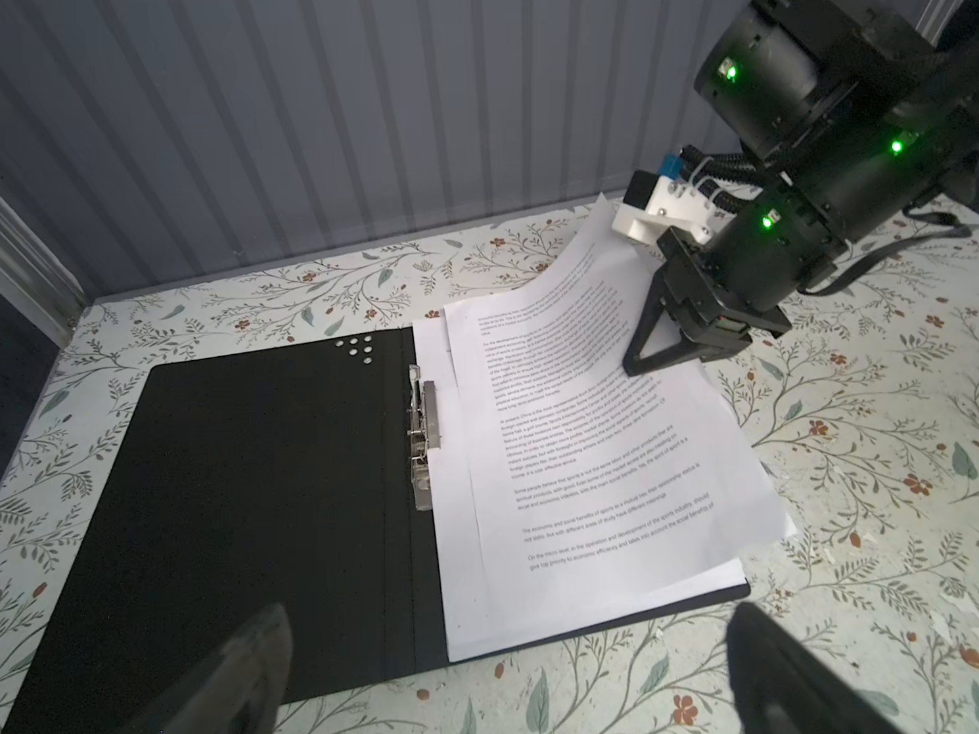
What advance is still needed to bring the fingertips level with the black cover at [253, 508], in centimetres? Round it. Roughly 22 cm ahead of the tips.
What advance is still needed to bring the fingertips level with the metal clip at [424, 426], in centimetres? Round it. Roughly 27 cm ahead of the tips.
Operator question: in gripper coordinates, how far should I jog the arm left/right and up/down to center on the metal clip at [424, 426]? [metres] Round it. In the tool frame, pointing the fingers straight at the metal clip at [424, 426] calls for a shift of 0.07 m to the left and 0.12 m down.
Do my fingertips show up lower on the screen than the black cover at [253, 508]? Yes.
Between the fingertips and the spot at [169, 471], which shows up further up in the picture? In the picture, the spot at [169, 471] appears further up.
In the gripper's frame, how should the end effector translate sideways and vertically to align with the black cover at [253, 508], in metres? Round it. You'd move 0.20 m to the left and 0.16 m down.
